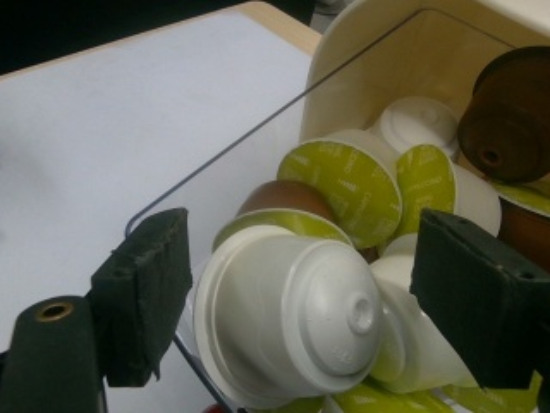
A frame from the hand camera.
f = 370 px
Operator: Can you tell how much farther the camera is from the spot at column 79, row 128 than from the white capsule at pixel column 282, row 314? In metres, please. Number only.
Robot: 0.252
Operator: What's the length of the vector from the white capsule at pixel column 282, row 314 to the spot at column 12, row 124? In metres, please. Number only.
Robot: 0.354
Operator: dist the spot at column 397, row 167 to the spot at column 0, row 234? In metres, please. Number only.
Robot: 0.272
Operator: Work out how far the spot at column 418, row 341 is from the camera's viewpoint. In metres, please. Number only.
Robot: 0.096
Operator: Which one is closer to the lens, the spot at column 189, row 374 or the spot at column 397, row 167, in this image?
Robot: spot at column 397, row 167
